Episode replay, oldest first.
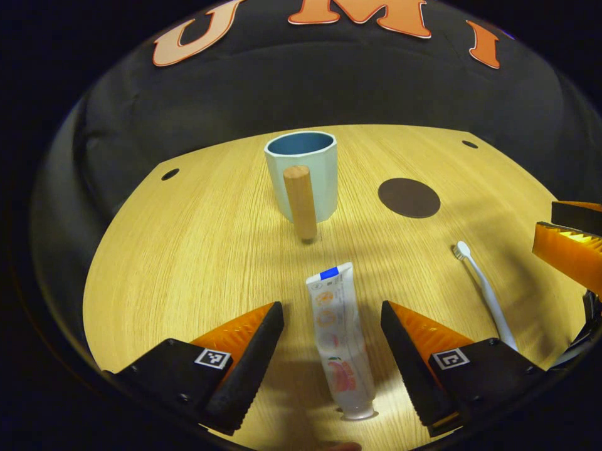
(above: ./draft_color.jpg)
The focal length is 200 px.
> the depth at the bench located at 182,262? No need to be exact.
The range from the camera to the bench located at 182,262 is 21 centimeters.
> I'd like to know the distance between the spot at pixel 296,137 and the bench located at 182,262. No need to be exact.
The real-world distance between the spot at pixel 296,137 and the bench located at 182,262 is approximately 22 centimeters.
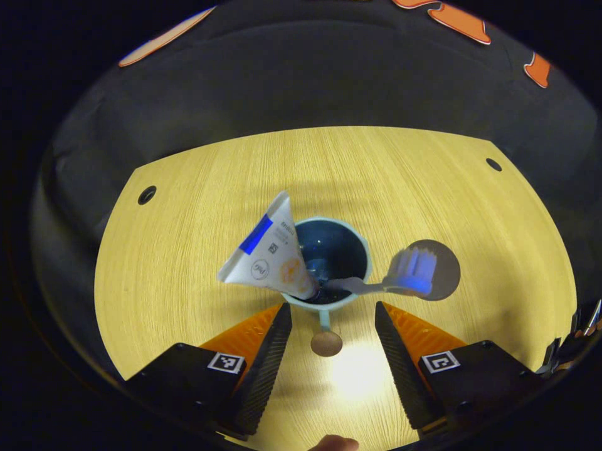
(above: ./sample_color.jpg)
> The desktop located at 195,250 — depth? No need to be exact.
From where the picture was taken, the desktop located at 195,250 is about 27 centimeters away.
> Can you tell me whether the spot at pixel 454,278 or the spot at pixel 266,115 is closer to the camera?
Checking the spot at pixel 454,278 against the spot at pixel 266,115, the one with less depth is the spot at pixel 454,278.
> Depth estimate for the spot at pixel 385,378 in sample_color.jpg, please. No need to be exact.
The spot at pixel 385,378 in sample_color.jpg sits 16 centimeters from the camera.
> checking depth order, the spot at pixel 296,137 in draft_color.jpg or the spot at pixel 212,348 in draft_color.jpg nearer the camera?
Of the spot at pixel 296,137 in draft_color.jpg and the spot at pixel 212,348 in draft_color.jpg, nearest the camera position is the spot at pixel 212,348 in draft_color.jpg.
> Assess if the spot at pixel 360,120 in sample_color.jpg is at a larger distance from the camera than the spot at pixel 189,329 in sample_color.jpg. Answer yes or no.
Yes
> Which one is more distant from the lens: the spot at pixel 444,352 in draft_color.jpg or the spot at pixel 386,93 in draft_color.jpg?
Checking the spot at pixel 444,352 in draft_color.jpg against the spot at pixel 386,93 in draft_color.jpg, the farther from the camera turns out to be the spot at pixel 386,93 in draft_color.jpg.
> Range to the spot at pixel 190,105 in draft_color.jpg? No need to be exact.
The spot at pixel 190,105 in draft_color.jpg is at a depth of 41 centimeters.
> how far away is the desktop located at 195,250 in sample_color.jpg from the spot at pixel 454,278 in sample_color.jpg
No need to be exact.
The estimated distance from the desktop located at 195,250 in sample_color.jpg to the spot at pixel 454,278 in sample_color.jpg is 38 centimeters.
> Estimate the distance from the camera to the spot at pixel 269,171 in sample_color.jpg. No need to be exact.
The spot at pixel 269,171 in sample_color.jpg appears at a camera distance of 33 centimeters.
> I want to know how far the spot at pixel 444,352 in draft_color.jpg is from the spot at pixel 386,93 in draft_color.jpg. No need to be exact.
Between the spot at pixel 444,352 in draft_color.jpg and the spot at pixel 386,93 in draft_color.jpg, the distance is 61 centimeters.
